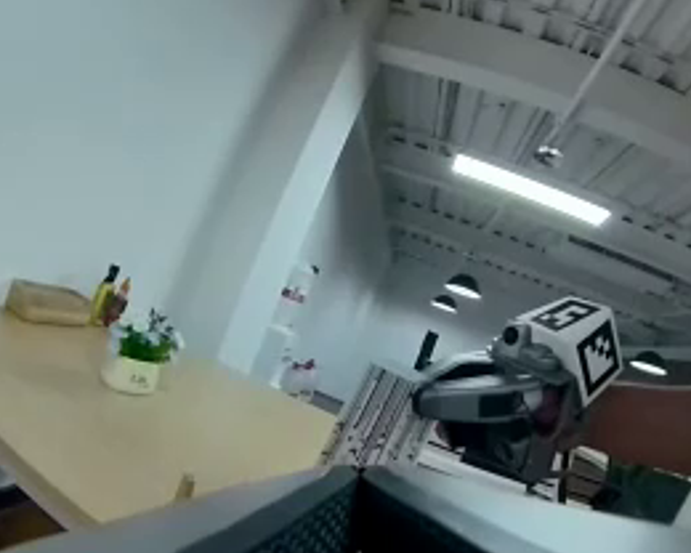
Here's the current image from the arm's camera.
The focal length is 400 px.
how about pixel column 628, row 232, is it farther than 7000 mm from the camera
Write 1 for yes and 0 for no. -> 0
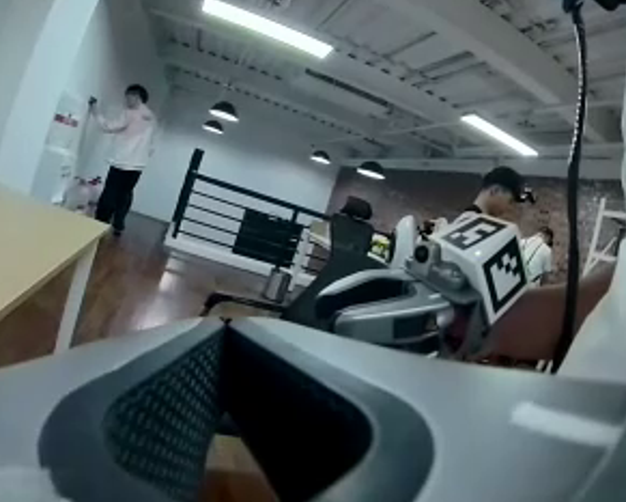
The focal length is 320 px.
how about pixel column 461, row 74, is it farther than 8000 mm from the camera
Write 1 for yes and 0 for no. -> 0
